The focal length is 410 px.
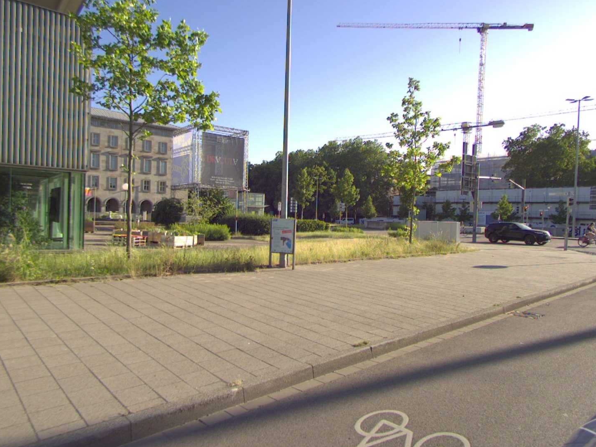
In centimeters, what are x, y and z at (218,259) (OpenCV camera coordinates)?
(-195, 85, 991)

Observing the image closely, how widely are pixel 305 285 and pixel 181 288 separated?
2.47 meters

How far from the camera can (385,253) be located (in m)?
14.7

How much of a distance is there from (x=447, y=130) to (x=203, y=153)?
2131cm

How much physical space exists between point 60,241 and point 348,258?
9.31 meters

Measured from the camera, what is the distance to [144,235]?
20.1 metres

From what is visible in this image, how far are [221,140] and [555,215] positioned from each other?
70332mm

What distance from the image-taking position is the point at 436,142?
61.9 ft

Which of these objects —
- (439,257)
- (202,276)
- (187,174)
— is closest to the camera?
(202,276)

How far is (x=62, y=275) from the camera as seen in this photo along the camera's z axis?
7421 millimetres

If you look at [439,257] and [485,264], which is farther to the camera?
[439,257]

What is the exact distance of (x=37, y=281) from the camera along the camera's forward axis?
689 cm

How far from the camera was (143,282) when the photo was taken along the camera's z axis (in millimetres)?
7453

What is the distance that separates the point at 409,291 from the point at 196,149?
1337 inches

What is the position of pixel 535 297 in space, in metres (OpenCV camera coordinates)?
(4.73, 1.43, 8.71)

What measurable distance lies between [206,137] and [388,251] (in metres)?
23.1

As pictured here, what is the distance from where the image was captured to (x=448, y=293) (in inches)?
325

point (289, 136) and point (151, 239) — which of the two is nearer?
point (289, 136)

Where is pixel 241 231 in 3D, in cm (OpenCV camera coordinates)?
(-449, 62, 3199)

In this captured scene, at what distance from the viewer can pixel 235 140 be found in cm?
3584

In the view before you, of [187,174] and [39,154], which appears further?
[187,174]

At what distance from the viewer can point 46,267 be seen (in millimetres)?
7686

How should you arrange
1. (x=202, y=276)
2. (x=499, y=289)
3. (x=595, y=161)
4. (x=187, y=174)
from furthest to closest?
(x=595, y=161), (x=187, y=174), (x=499, y=289), (x=202, y=276)
